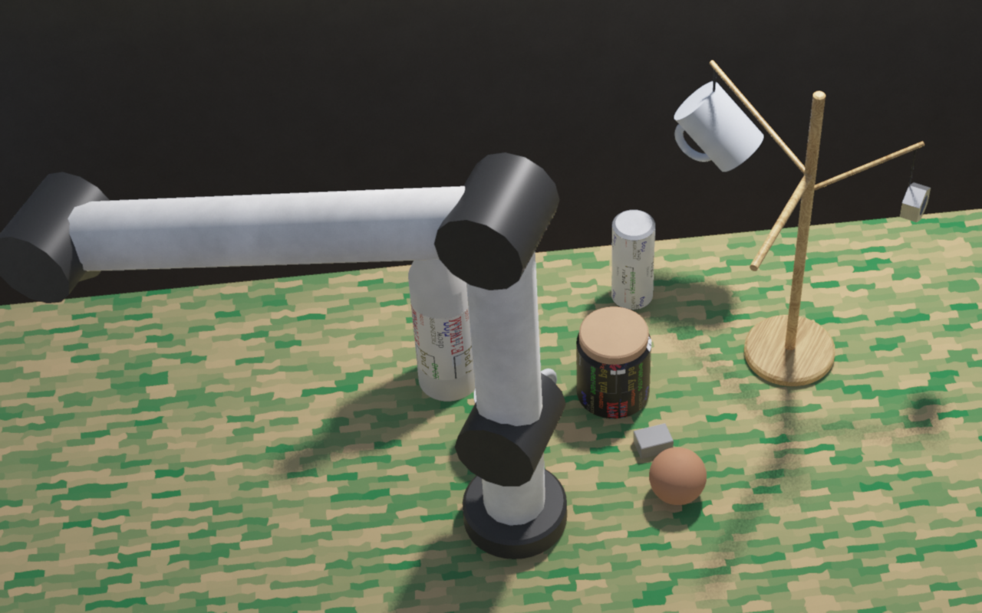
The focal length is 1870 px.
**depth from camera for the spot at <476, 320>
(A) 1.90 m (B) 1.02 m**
(A) 1.90 m

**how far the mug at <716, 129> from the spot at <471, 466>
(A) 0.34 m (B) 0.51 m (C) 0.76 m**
(B) 0.51 m

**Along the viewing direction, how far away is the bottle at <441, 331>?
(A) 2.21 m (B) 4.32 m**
(A) 2.21 m

